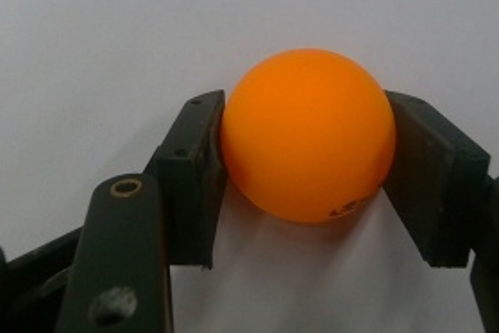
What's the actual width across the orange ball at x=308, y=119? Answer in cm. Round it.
4 cm.
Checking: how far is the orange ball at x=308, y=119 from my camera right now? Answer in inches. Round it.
3 in.
